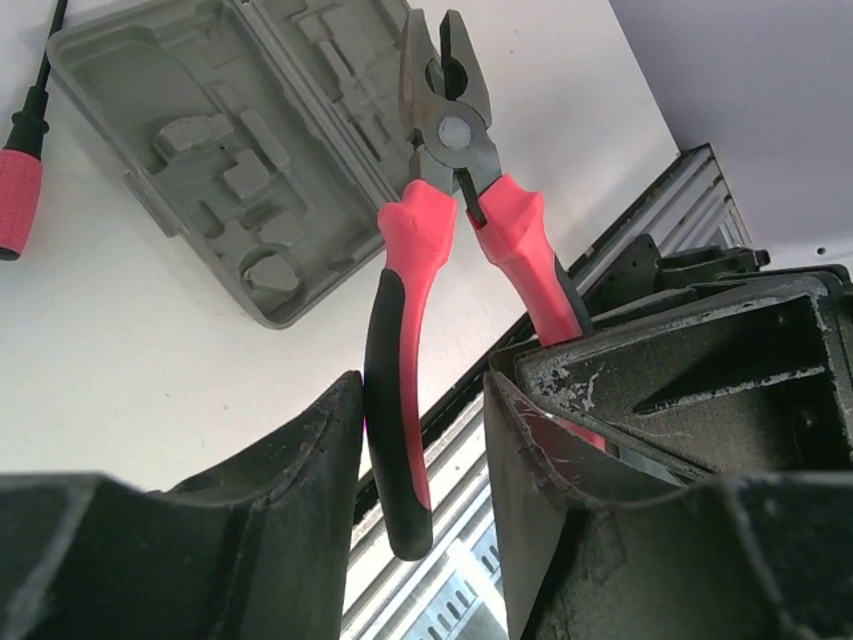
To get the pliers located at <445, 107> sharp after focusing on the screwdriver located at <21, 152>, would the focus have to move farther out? no
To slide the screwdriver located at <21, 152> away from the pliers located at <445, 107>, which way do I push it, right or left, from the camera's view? left
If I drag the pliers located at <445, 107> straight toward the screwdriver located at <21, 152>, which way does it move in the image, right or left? left
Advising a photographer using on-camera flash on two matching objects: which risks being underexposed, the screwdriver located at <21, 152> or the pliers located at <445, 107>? the screwdriver
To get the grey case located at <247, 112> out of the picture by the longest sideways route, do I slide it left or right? right
